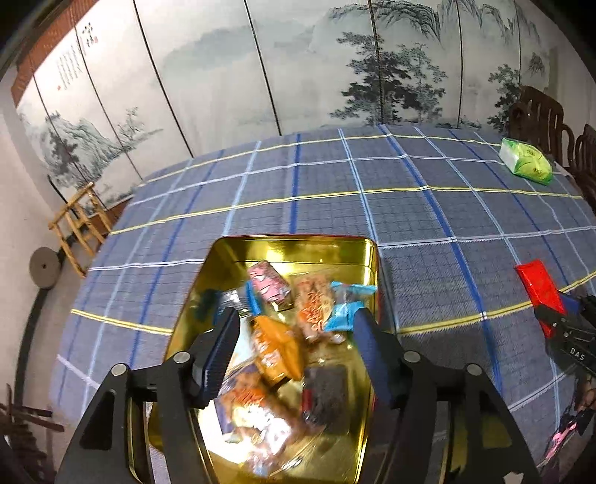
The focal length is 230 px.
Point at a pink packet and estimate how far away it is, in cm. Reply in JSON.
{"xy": [268, 285], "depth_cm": 21.9}
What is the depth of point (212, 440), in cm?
15.3
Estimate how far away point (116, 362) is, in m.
0.216
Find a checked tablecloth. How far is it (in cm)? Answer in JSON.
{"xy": [409, 208], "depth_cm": 29.5}
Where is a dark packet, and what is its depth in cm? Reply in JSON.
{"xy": [324, 394], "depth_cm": 15.0}
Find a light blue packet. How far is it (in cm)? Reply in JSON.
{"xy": [344, 306], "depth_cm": 18.2}
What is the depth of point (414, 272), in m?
0.232
